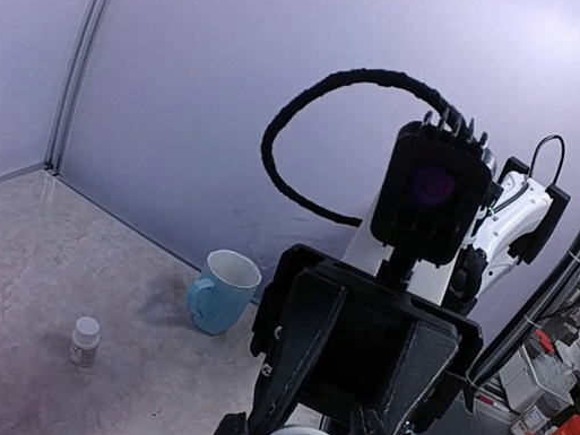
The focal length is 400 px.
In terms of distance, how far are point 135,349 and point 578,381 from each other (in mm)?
1295

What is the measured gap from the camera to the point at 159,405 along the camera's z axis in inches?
16.94

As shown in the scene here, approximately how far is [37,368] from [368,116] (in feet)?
1.951

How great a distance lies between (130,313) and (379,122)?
19.03 inches

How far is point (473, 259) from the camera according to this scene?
0.302m

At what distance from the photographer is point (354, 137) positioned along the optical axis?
641mm

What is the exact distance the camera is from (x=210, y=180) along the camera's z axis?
73.1 centimetres

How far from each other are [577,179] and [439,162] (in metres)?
0.626

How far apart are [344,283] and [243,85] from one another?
57.3 cm

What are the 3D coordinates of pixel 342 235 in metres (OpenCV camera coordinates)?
(0.092, 0.032, 0.702)

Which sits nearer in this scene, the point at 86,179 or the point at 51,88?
the point at 51,88

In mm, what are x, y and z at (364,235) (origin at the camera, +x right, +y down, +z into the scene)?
(34, 8, 181)

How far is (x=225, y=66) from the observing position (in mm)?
659

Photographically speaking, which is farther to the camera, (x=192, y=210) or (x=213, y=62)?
(x=192, y=210)

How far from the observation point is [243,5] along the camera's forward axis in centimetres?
61.7

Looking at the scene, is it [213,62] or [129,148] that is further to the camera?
[129,148]

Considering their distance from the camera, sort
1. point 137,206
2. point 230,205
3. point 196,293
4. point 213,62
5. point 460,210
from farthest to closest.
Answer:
1. point 137,206
2. point 230,205
3. point 213,62
4. point 196,293
5. point 460,210

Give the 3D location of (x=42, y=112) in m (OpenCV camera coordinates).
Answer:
(-0.508, -0.220, 0.695)

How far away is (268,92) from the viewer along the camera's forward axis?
65.4 centimetres

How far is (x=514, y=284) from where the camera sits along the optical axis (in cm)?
64.5

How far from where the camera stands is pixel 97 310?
1.669 feet

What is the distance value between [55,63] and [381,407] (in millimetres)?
823

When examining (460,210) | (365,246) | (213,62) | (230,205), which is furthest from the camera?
(230,205)
